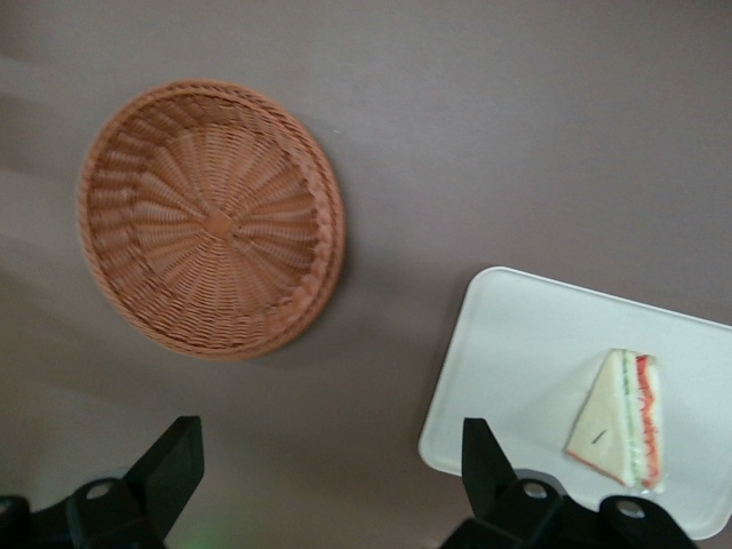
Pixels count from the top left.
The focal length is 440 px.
(1) Checking: how far is the reddish-brown wicker basket at column 213, row 217 from my camera right now? In cm, please.
Solution: 50.0 cm.
(2) What's the distance to the sandwich at column 622, row 419 from the camera position? In cm, please.
Solution: 46.3 cm.
(3) From the camera's viewpoint, is point column 460, row 255 closer in than point column 105, row 430? (yes/no)
Solution: Yes.
(4) Tell me how far into the scene point column 150, row 317 sits, measured from the camera. In cm, please.
Solution: 50.4 cm.
(5) How far back from the lens is the cream tray at column 516, row 356? In cm, please.
Solution: 51.2 cm.
